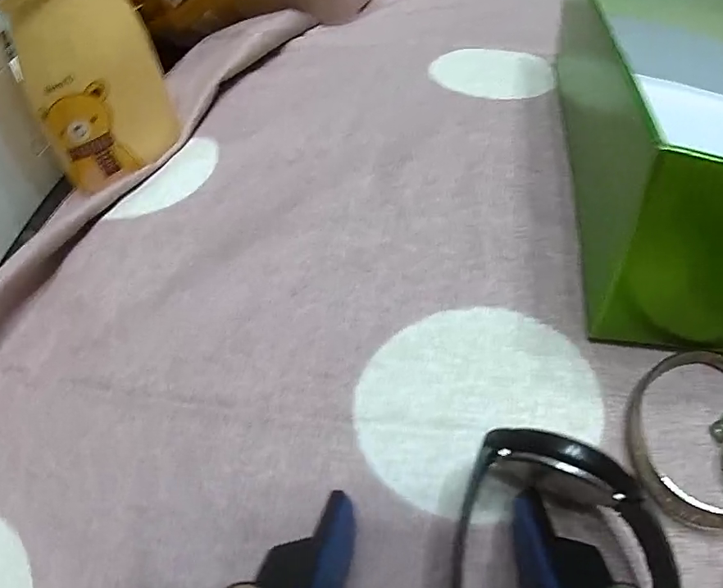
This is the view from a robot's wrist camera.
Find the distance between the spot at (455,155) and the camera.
Approximately 0.211 m.

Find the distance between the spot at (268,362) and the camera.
Approximately 0.155 m.

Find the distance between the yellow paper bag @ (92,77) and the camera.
Approximately 0.195 m.

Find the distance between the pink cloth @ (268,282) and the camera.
Approximately 0.176 m.

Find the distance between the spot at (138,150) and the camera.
Approximately 0.232 m.

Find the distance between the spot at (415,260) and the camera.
Approximately 0.174 m.

